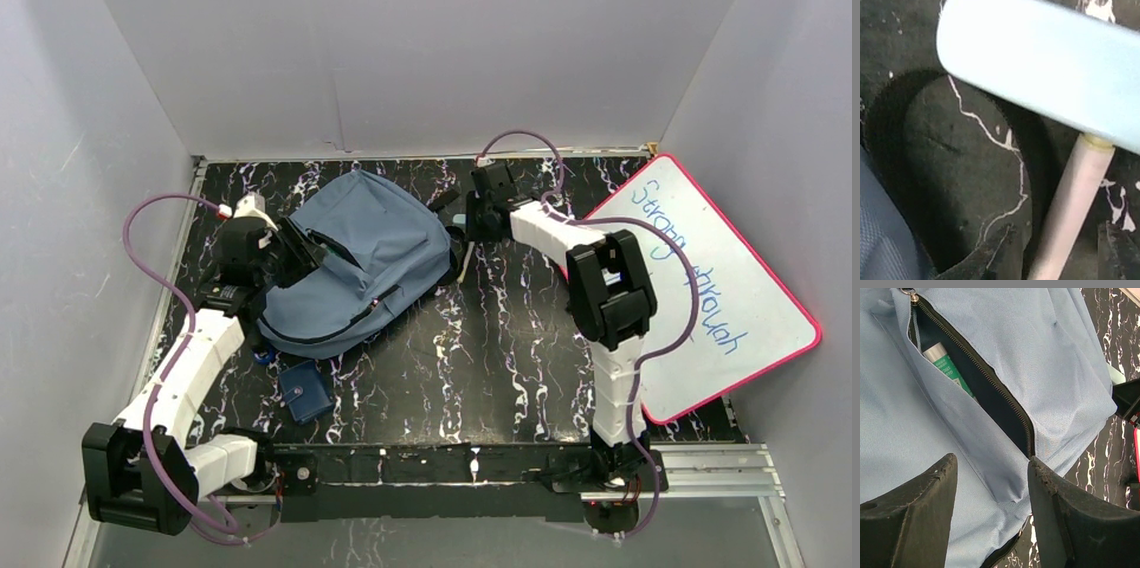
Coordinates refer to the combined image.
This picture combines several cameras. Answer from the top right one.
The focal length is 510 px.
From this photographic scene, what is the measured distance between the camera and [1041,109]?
0.439ft

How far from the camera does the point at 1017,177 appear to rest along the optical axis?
18.5cm

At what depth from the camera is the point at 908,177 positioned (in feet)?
0.655

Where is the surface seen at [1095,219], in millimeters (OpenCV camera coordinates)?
(34, 28, 178)

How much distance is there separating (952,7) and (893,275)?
0.078m

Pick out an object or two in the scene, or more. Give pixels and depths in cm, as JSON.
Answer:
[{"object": "thin pale stick", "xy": [1073, 193], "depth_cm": 15.9}]

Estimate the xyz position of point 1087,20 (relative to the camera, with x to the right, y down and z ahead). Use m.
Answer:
(0.022, -0.030, 0.127)

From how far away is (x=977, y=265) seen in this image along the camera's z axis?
0.106 meters

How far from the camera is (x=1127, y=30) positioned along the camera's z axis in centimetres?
12.3

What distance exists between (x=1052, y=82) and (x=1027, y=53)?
0.034 ft

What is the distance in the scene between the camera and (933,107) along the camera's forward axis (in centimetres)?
19.2

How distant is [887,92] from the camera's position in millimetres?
194

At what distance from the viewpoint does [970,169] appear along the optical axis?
0.625 feet

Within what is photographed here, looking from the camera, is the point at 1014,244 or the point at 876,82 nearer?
the point at 1014,244

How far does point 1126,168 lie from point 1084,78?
5.6 centimetres

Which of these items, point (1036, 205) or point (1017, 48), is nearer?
point (1017, 48)
